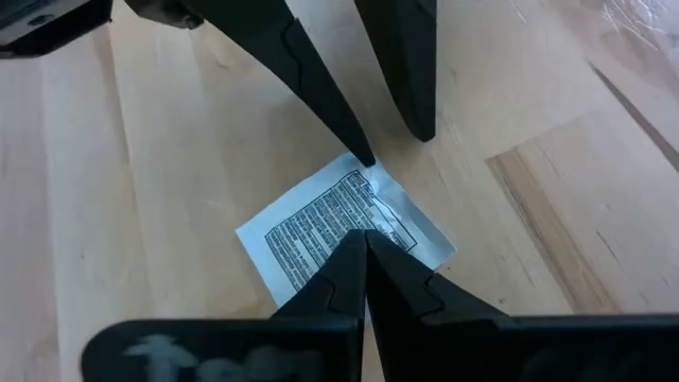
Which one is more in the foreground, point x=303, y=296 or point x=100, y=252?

point x=303, y=296

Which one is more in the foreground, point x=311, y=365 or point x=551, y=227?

point x=311, y=365

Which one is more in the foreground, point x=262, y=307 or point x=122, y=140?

point x=262, y=307

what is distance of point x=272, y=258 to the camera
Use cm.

12.2

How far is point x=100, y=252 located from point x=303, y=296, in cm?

12.2

